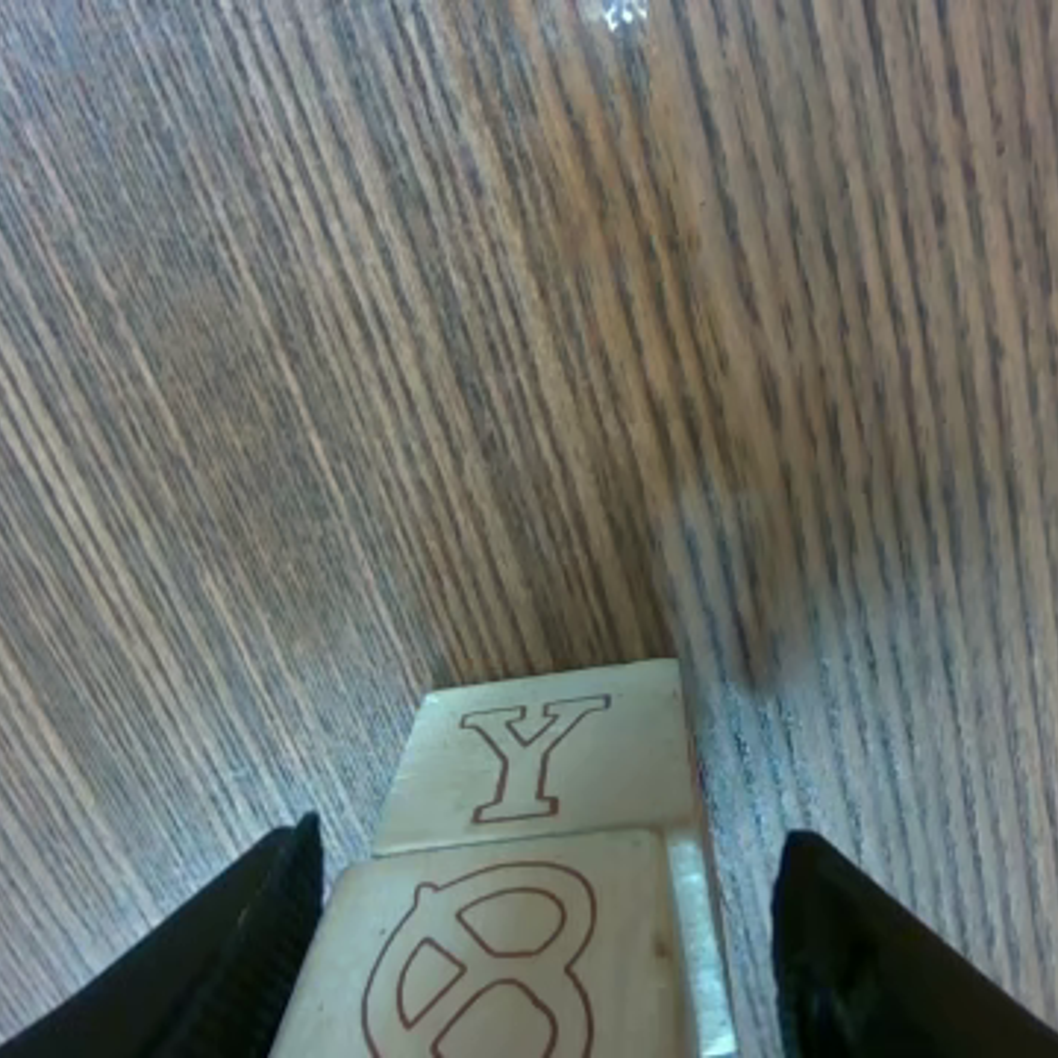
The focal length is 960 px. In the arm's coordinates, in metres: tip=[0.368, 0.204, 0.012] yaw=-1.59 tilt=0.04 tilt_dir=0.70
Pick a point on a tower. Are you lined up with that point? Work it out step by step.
Tower: pixel (533, 886)
Going straight down, the gripper lands at: (550, 744)
Gap right in the picture ≈ 0.000 m
Gap up in the picture ≈ 0.011 m (as if seen from straight overhead; perspective puts the point's pixel below the landing spot)
Picture right, in the arm's axes = (cos(yaw), sin(yaw)) = (cos(-1.59), sin(-1.59)) = (-0.019, -1.000)
Picture up, in the arm's axes = (-sin(yaw), cos(yaw)) = (1.000, -0.019)
Move = gap right × picture right + gap up × picture up = 0.000 × (-0.019, -1.000) + 0.011 × (1.000, -0.019) = (0.011, 0.000) m
Goal = tip + move = (0.368, 0.204) + (0.011, 0.000) = (0.379, 0.204) m
Length of the move = √(0.011² + 0.000²) = 0.011 m
Lined up (within 0.02 m)? 0.011 < 0.02, so yes
